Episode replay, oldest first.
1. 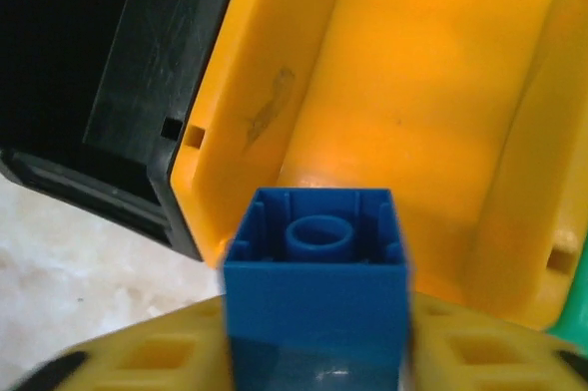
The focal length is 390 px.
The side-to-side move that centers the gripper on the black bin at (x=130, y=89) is 10.8cm left.
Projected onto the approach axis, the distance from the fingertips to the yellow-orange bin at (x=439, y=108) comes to 11.0cm.
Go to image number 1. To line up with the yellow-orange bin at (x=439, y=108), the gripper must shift right.
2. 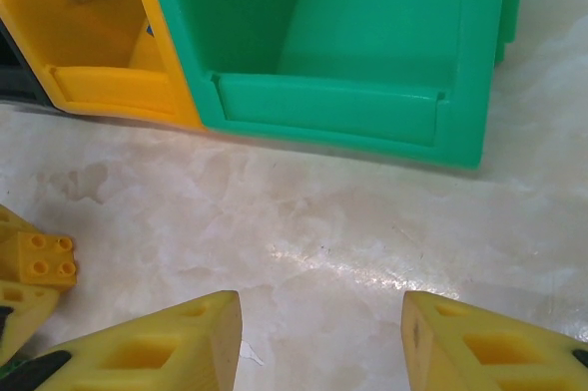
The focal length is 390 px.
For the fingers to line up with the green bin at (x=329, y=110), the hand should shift 0.4cm right.
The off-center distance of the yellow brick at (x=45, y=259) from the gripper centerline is 16.3cm left.
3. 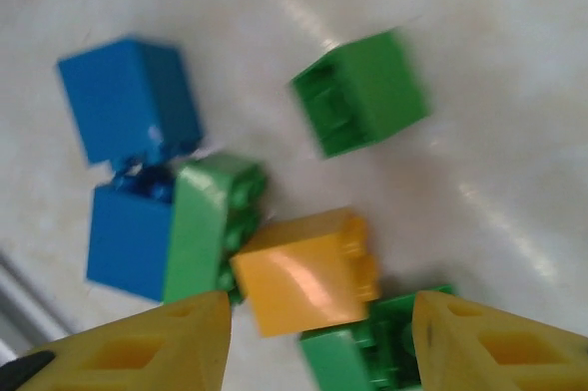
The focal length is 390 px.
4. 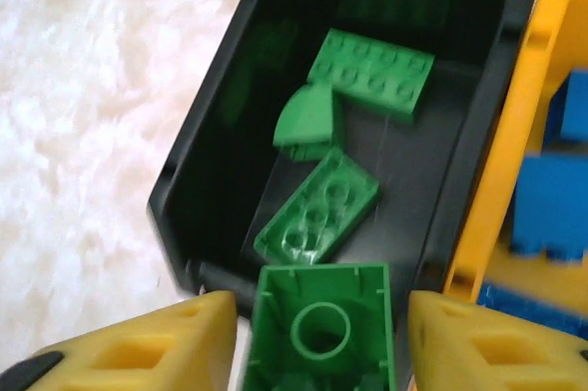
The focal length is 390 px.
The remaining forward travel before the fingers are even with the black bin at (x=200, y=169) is 8.7cm.
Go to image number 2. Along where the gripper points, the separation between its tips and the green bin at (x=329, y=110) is 7.3cm.
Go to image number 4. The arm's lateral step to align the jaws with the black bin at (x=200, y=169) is 5.3cm left.
